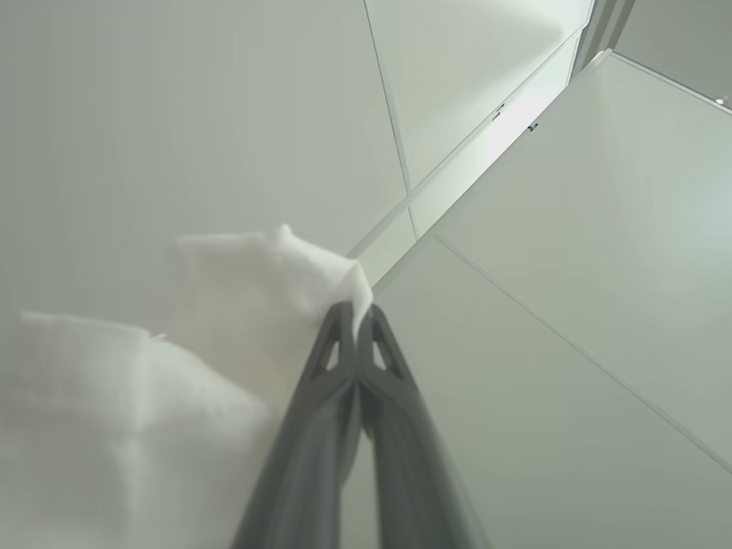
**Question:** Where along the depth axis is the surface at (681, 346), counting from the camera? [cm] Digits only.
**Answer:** 74.3

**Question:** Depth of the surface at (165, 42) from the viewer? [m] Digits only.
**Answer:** 0.522

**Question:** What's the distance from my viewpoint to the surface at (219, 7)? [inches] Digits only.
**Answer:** 21.2

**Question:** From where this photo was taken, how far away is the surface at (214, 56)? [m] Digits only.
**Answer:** 0.574

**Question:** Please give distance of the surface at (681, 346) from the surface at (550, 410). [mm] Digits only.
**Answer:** 264

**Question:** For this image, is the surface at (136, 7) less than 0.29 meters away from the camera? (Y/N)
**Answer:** N

